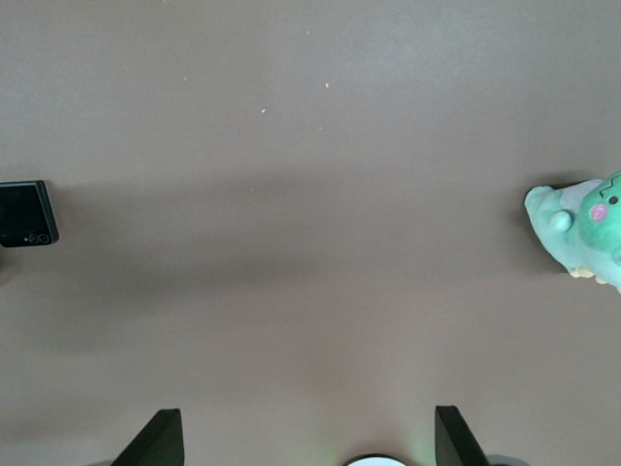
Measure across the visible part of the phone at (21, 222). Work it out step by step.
Physical size: about 8.4 cm
Endpoints: (11, 182), (28, 246)
Size in the image = sqrt((28 - 11)^2 + (246 - 182)^2) = 66 px
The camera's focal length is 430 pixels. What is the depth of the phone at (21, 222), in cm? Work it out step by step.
Distance from the camera = focal length * physical size / size in the image = 430 * 8.4 / 66 = 54.7 cm
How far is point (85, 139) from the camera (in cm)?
53.1
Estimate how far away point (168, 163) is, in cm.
54.1
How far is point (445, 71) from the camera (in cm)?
50.5
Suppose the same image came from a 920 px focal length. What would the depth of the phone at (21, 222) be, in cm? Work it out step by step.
Distance from the camera = focal length * physical size / size in the image = 920 * 8.4 / 66 = 117.1 cm
